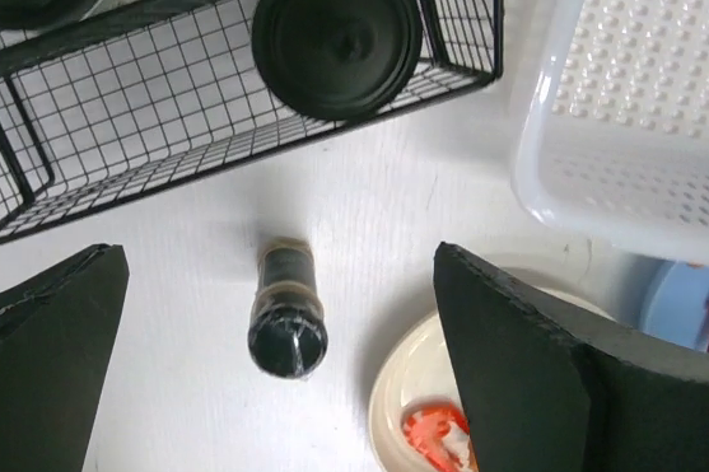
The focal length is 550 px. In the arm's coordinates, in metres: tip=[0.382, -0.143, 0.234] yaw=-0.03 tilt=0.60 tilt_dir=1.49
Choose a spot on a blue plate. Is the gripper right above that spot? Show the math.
Blue plate: at (675, 319)
Going straight down, the gripper lands at: (271, 130)
Gap right in the image ≈ 0.291 m
Gap up in the image ≈ -0.141 m
Image right, in the arm's axes = (cos(yaw), sin(yaw)) = (cos(-0.03), sin(-0.03)) = (1.000, -0.030)
Image up, in the arm's axes = (-sin(yaw), cos(yaw)) = (0.030, 1.000)
Move = gap right · image right + gap up · image up = 0.291 · (1.000, -0.030) + (-0.141) · (0.030, 1.000) = (0.287, -0.150) m
Goal = tip + move = (0.382, -0.143) + (0.287, -0.150) = (0.669, -0.293) m
Distance to move = √(0.287² + (-0.150)²) = 0.324 m
Lined up (within 0.02 m)? 0.324 ≥ 0.02, so no
